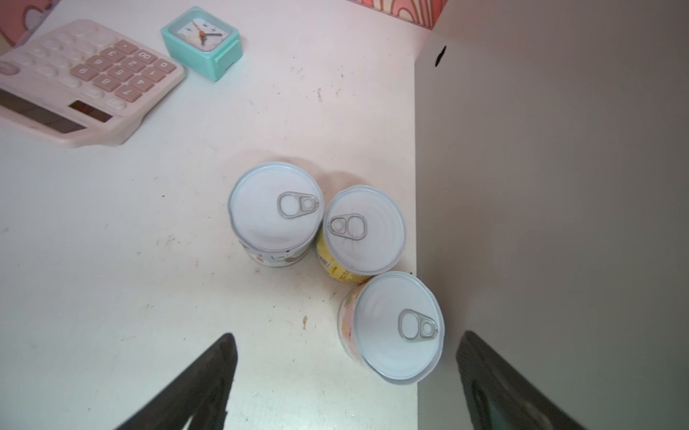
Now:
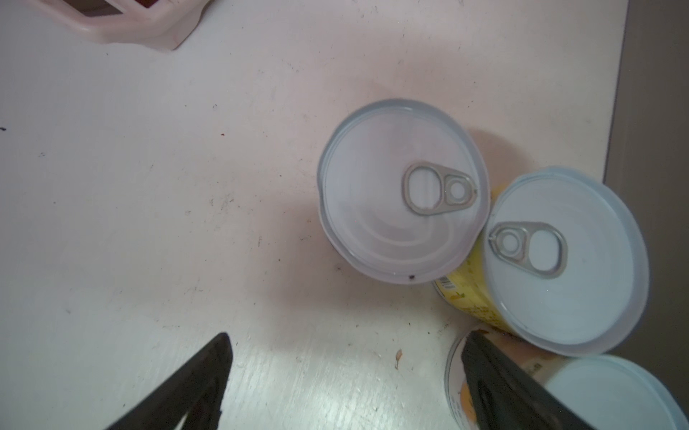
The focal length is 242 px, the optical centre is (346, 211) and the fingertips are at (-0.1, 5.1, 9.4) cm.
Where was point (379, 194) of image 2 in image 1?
[265, 212]
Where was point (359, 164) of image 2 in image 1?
[252, 198]
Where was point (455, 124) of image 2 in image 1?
[310, 170]
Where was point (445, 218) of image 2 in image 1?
[303, 218]
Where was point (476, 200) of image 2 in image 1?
[318, 207]
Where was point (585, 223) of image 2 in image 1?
[375, 210]
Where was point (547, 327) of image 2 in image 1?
[362, 264]
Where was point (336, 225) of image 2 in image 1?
[243, 233]
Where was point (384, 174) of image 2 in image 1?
[266, 201]
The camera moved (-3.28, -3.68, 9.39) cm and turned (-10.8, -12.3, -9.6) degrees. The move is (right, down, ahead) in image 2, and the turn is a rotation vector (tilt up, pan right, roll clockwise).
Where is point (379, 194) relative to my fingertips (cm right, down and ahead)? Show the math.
Match in image 1: (265, 212)
Lens distortion: small
Corrected for the turn = (265, 212) rotated by (10.8, 12.3, 9.6) degrees = (323, 158)
Disparity in x = 323 - 379 = -56 px
Pixels from centre = 323 - 346 = -23 px
Depth = (focal length * move right - pixels from centre * move ahead) / disparity = (242 * (-3.28) - (-23) * 9.39) / (-56) = (-793.76 - (-215.97)) / (-56) = -577.79 / (-56) = 10.3 cm
Right of the camera = (x - centre x) * depth / focal length = (379 - 346) * 10.3 / 242 = 1.4 cm
Down from the camera = (y - centre y) * depth / focal length = (194 - 211) * 10.3 / 242 = -0.7 cm
Offset = (right, down, depth) - fingertips = (1.4, -0.7, 10.3) - (-0.1, 5.1, 9.4) = (1.5, -5.8, 0.9) cm
Between the fingers? no
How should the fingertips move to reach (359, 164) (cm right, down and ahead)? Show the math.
Match in image 1: (252, 198)
Lens distortion: small
Corrected for the turn = (252, 198) rotated by (10.8, 12.3, 9.6) degrees = (313, 142)
Disparity in x = 313 - 359 = -46 px
Pixels from centre = 313 - 346 = -33 px
Depth = (focal length * move right - pixels from centre * move ahead) / disparity = (242 * (-3.28) - (-33) * 9.39) / (-46) = (-793.76 - (-309.87)) / (-46) = -483.89 / (-46) = 10.5 cm
Right of the camera = (x - centre x) * depth / focal length = (359 - 346) * 10.5 / 242 = 0.6 cm
Down from the camera = (y - centre y) * depth / focal length = (164 - 211) * 10.5 / 242 = -2.0 cm
Offset = (right, down, depth) - fingertips = (0.6, -2.0, 10.5) - (-0.1, 5.1, 9.4) = (0.7, -7.1, 1.1) cm
Between the fingers? no
